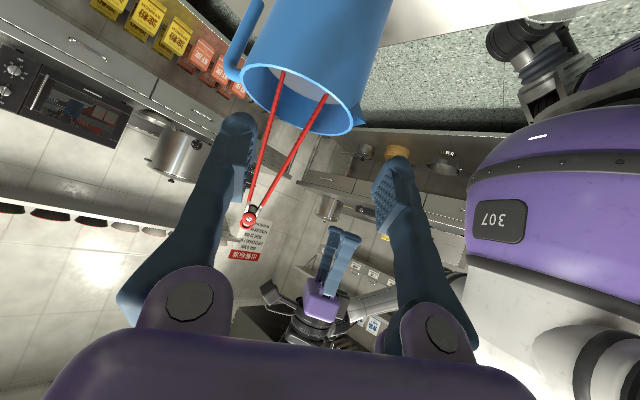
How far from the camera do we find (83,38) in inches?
40.18

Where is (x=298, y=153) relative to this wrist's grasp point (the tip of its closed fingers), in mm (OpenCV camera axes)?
(-262, -544, 2759)

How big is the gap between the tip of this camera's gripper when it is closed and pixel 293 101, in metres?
0.166

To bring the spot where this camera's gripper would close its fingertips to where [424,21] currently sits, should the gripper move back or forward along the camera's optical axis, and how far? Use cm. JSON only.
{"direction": "forward", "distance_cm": 11.4}

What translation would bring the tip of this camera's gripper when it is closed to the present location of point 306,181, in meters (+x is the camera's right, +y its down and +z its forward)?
(-0.122, -0.145, 2.020)

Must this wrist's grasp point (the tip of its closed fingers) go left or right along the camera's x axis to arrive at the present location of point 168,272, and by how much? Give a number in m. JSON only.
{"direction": "left", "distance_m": 0.037}

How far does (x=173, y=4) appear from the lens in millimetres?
1290

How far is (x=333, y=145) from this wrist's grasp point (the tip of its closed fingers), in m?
2.970

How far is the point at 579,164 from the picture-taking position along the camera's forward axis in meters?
0.355

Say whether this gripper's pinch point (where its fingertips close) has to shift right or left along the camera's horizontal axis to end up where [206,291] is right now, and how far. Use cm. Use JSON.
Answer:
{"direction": "left", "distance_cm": 2.6}

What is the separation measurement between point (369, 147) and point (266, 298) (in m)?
2.024

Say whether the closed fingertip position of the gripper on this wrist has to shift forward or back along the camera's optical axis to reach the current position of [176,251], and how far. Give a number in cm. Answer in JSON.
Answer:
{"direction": "back", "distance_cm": 7.2}

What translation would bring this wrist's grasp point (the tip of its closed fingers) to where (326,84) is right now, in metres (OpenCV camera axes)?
(0.005, -0.061, 0.040)

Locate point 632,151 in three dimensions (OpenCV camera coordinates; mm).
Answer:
(427, -66, 324)

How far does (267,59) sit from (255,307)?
2275 mm

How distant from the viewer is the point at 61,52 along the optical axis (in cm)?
97.9

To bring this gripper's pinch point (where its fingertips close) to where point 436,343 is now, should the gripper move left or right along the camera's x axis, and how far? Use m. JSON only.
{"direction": "right", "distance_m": 0.030}

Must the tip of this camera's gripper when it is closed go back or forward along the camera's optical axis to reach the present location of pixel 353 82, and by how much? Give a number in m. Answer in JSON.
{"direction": "forward", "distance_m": 0.056}

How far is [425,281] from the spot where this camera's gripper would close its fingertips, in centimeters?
8.2

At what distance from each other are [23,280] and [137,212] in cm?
68.5
